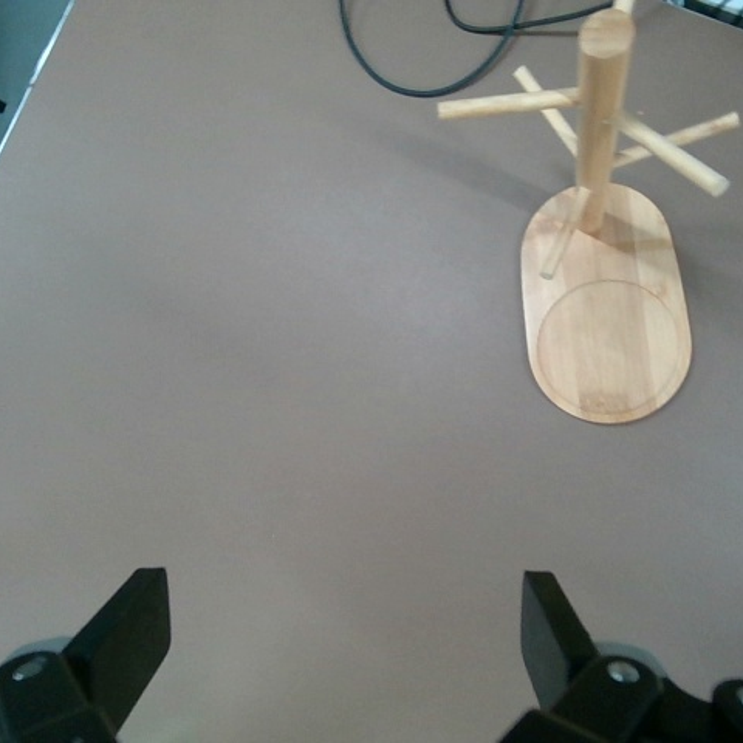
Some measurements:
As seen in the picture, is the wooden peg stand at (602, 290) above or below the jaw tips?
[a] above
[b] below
a
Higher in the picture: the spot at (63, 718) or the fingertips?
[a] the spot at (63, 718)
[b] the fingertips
b
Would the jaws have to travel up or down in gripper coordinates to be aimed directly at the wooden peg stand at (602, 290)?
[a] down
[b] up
b
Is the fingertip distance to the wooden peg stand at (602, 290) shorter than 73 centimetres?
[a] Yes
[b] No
a
